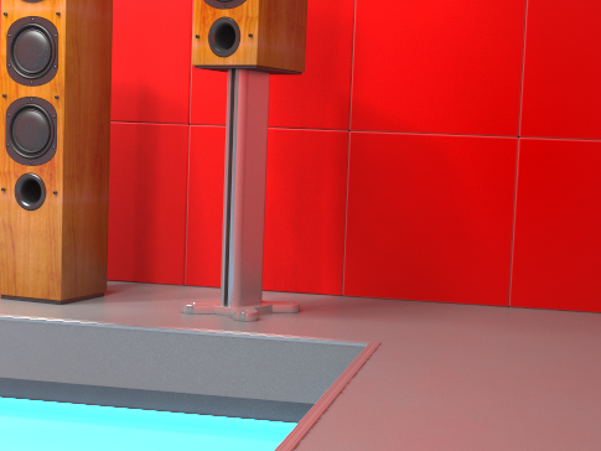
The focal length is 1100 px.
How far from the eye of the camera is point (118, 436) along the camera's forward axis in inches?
102

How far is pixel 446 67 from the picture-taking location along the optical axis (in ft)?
10.6

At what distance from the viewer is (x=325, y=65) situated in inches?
130

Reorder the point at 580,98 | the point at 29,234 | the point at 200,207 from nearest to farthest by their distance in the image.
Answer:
the point at 29,234 → the point at 580,98 → the point at 200,207

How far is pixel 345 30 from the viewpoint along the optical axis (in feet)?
10.8

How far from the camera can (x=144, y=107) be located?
343cm

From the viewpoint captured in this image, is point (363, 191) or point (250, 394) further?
point (363, 191)

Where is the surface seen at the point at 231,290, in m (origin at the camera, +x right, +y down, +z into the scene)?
(-0.18, 0.17, 2.87)

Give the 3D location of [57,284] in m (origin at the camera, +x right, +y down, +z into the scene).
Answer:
(-0.65, 0.16, 2.94)

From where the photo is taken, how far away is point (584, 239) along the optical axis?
3.17 meters

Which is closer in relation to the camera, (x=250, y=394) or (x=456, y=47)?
(x=250, y=394)

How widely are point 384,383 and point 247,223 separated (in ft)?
2.94

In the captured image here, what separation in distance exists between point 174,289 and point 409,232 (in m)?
0.73

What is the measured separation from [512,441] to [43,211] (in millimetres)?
1644

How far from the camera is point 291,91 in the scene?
10.9ft

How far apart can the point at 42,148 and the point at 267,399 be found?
0.93 m

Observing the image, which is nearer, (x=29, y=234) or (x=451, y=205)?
(x=29, y=234)

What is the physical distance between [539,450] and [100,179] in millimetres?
1765

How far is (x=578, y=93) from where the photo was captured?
3152 mm

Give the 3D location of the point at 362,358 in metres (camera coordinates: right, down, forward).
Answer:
(0.13, 0.28, 2.32)

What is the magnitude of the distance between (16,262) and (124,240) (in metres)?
0.53

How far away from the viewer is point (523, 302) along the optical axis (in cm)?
322

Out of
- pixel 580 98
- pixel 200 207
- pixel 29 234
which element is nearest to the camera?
pixel 29 234
